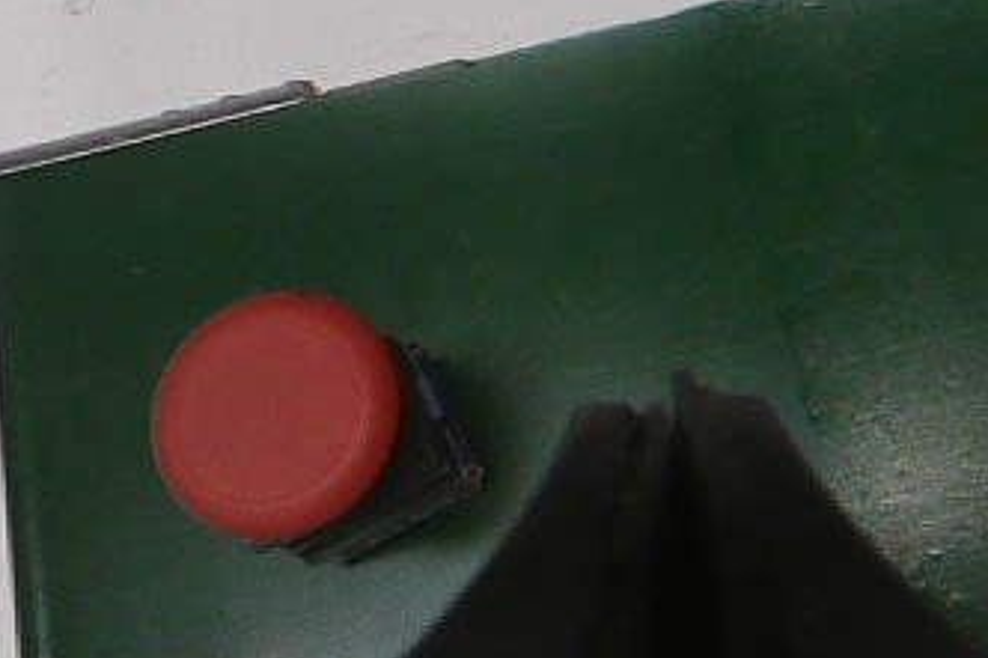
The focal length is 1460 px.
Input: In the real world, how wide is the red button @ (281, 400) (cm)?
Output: It measures about 4.2cm.
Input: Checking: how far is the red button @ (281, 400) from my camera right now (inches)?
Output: Depth: 9.8in.
